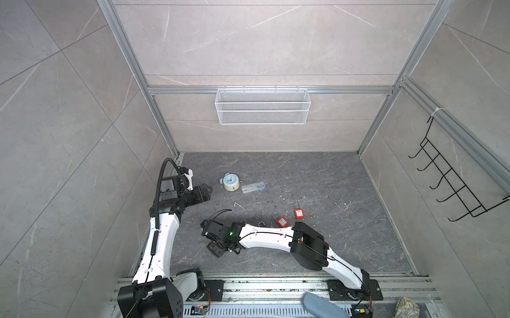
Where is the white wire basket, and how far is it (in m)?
(229, 111), 1.012 m
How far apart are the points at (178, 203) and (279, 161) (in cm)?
72.9
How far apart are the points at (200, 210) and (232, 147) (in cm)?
45.9
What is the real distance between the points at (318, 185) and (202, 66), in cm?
83.5
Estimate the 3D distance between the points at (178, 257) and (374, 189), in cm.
108.9
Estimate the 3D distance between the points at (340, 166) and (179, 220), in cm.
95.9
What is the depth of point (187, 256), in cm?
83.4
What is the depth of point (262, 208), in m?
0.986
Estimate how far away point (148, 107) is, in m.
0.979
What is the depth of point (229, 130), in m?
1.153
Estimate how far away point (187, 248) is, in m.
0.860
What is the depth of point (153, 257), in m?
0.435
